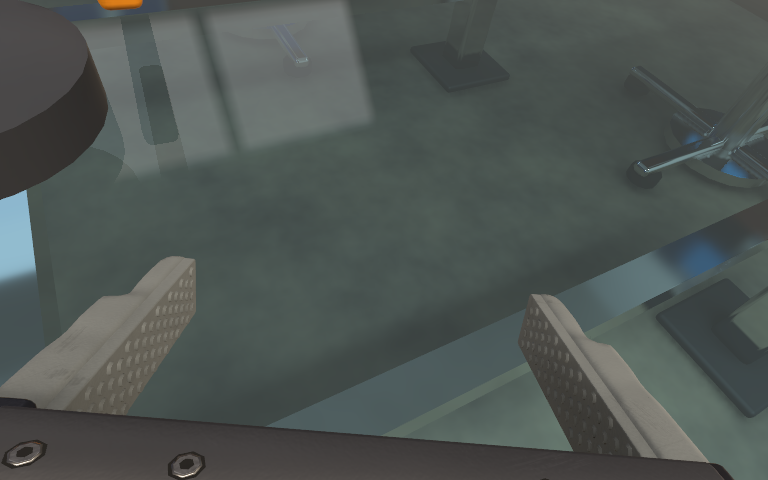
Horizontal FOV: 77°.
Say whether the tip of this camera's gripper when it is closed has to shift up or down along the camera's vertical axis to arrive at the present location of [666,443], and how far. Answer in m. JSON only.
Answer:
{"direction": "down", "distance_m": 0.021}

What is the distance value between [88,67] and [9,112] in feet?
0.13

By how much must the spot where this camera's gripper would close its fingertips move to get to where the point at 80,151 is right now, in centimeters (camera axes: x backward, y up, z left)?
(-3.6, 5.8, 11.9)

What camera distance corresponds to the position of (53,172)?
0.625 feet

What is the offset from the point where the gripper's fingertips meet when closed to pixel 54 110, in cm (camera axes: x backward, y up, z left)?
(-1.8, 7.0, 11.7)

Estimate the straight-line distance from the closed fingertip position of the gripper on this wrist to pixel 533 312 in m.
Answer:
0.06

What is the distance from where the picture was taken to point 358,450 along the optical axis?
71 mm

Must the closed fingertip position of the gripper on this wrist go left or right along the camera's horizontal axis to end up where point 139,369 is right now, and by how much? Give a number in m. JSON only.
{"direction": "left", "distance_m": 0.054}

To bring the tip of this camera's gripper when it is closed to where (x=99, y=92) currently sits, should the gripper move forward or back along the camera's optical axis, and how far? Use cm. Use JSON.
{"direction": "forward", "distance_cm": 4.7}

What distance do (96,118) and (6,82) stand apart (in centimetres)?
3.3

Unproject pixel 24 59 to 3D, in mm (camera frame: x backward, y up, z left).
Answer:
(-186, 70, 139)

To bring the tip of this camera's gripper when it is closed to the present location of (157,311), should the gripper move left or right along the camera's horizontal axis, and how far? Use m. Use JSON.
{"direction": "left", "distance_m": 0.053}

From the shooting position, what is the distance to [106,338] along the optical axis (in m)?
0.11

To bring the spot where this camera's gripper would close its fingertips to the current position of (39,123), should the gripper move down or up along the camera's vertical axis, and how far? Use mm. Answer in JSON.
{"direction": "up", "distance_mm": 64}

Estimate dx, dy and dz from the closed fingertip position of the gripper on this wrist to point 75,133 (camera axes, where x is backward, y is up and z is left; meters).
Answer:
(-0.031, 0.064, 0.117)

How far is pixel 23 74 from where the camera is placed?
18.1 centimetres

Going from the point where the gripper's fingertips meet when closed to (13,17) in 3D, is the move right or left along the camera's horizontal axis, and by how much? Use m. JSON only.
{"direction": "left", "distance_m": 0.149}

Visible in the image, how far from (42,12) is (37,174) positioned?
8.2cm

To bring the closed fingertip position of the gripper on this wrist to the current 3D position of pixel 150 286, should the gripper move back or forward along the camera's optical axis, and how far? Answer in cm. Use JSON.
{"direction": "back", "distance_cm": 2.9}

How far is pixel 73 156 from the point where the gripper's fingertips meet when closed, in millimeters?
136
